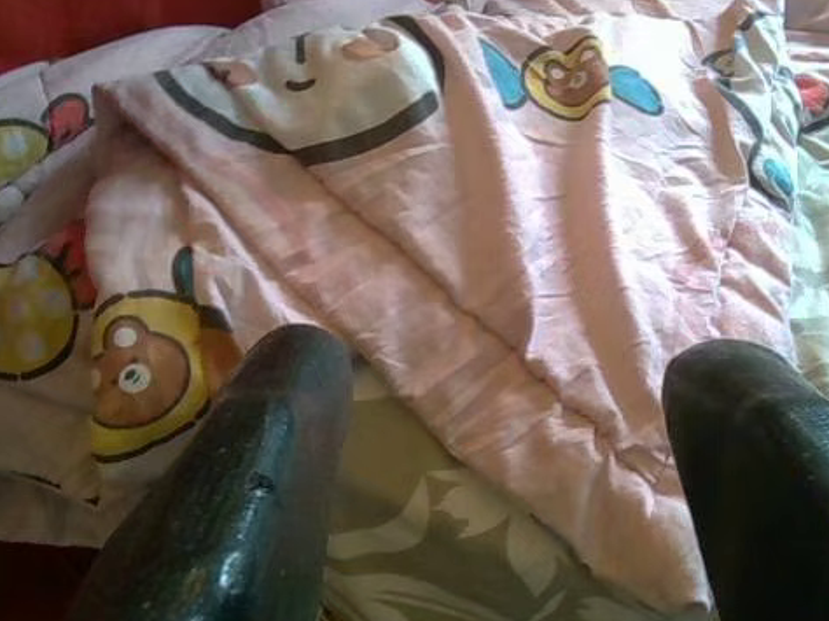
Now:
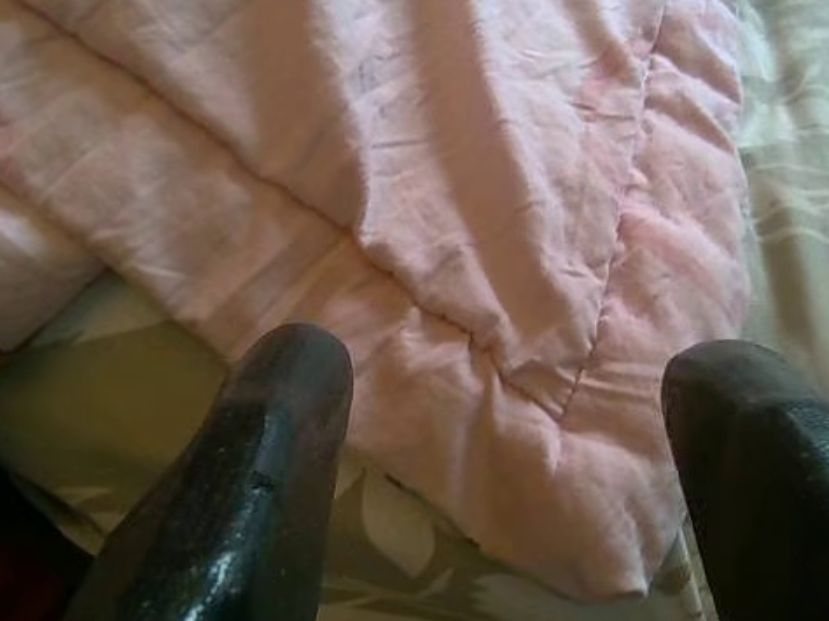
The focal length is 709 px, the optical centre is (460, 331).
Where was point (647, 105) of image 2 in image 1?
[722, 284]
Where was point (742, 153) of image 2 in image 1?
[791, 322]
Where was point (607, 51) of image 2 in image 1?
[695, 245]
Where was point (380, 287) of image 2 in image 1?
[536, 387]
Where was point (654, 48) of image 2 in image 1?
[729, 244]
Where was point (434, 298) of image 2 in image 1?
[572, 398]
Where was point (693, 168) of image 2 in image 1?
[753, 329]
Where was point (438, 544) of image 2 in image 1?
[558, 569]
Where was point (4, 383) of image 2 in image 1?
hidden
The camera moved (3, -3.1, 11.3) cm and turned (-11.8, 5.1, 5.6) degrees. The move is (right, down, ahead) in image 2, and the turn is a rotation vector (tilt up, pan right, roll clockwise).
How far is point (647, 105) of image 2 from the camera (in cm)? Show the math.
In image 1: (722, 284)
Lens distortion: small
Without the rotation = (722, 284) rotated by (11.8, -5.1, -5.6) degrees = (648, 114)
Disparity in y = 114 - 105 = 9 px, too small to triangulate
Depth ≈ 27.7 cm
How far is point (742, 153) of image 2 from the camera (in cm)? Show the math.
In image 1: (791, 322)
Lens distortion: small
Without the rotation = (791, 322) rotated by (11.8, -5.1, -5.6) degrees = (716, 147)
Disparity in x = 716 - 742 = -26 px
Pixels from centre = 716 - 460 = 256 px
Depth = (focal length × move right - pixels from centre × move ahead) / disparity = (709 × 3 - 256 × 11.3) / (-26) = (2127 - 2892.8) / (-26) = -765.8 / (-26) = 29.5 cm
